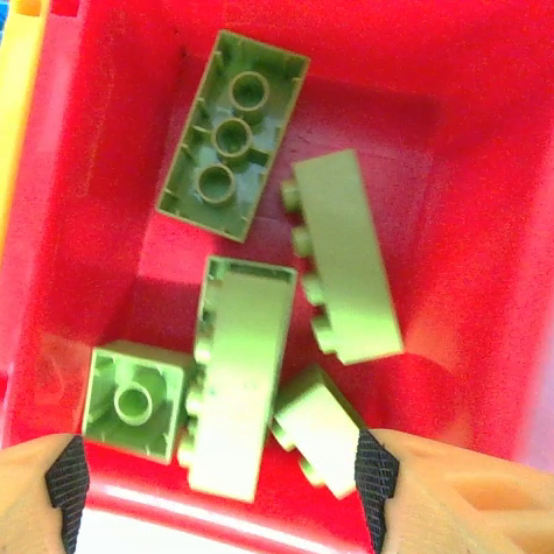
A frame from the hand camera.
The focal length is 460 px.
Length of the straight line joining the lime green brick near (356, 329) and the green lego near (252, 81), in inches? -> 3.4
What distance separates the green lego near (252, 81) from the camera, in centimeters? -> 15.1
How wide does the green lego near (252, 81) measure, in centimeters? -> 3.1
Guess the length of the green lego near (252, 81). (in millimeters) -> 63
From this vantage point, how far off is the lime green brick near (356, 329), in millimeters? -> 139
